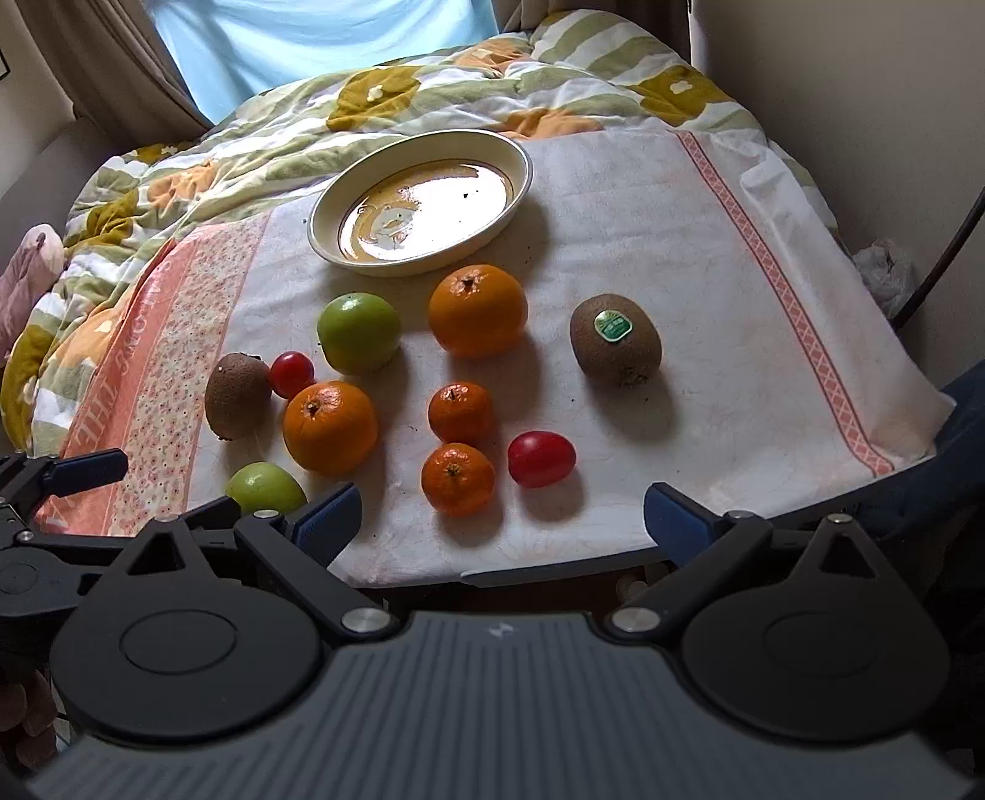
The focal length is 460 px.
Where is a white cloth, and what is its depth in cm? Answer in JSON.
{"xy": [737, 426], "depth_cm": 24.5}
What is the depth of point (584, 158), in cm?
40.7
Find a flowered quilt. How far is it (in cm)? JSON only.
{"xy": [627, 73], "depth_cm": 87.6}
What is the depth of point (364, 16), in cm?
115.3
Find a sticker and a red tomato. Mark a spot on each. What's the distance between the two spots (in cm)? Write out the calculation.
Sticker: pixel (614, 326), depth ~ 25.1 cm
Red tomato: pixel (538, 456), depth ~ 23.5 cm
Difference across the image ~ 8.2 cm
Depth difference = 25.1 - 23.5 = 1.6 cm
Total distance = sqrt(difference across the image**2 + depth difference**2) = sqrt(8.2**2 + 1.6**2) = 8.4 cm
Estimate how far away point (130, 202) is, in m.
0.889
